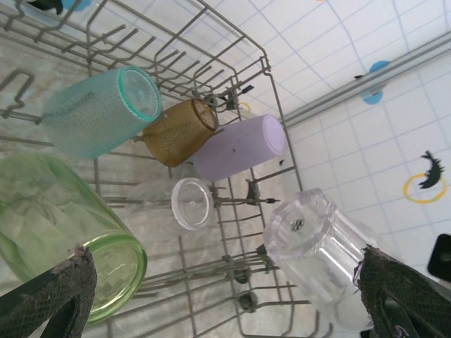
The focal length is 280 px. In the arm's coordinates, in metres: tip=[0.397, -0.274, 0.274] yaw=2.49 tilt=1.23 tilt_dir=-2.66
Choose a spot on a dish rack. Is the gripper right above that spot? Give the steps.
Dish rack: pixel (63, 41)
Spot straight below the gripper: (1, 308)
Gap right in the picture ≈ -0.046 m (measured in the arm's xy plane; from this camera angle, the point appears right of the landing spot)
Gap up in the picture ≈ 0.335 m
Picture right, in the arm's axes = (cos(yaw), sin(yaw)) = (cos(2.49), sin(2.49)) = (-0.795, 0.606)
Picture up, in the arm's axes = (-sin(yaw), cos(yaw)) = (-0.606, -0.795)
Move = gap right · picture right + gap up · picture up = -0.046 · (-0.795, 0.606) + 0.335 · (-0.606, -0.795) = (-0.166, -0.294) m
Goal = tip + move = (0.397, -0.274) + (-0.166, -0.294) = (0.231, -0.568) m
Length of the move = √((-0.166)² + (-0.294)²) = 0.338 m
Lined up (within 0.02 m)? 0.338 ≥ 0.02, so no
